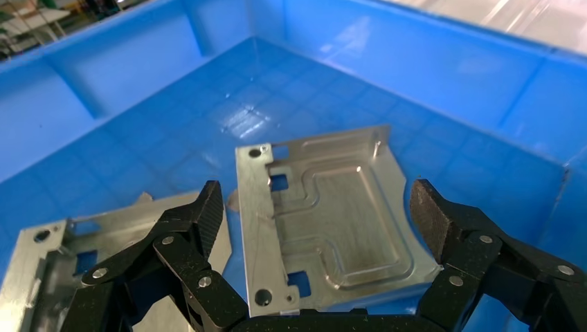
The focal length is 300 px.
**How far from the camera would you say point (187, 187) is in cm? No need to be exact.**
27 centimeters

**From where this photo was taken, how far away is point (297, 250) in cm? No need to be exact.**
22 centimeters

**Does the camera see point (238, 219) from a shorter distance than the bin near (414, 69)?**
yes

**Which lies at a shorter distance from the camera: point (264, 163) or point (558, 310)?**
point (558, 310)

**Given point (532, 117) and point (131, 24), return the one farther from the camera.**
point (131, 24)

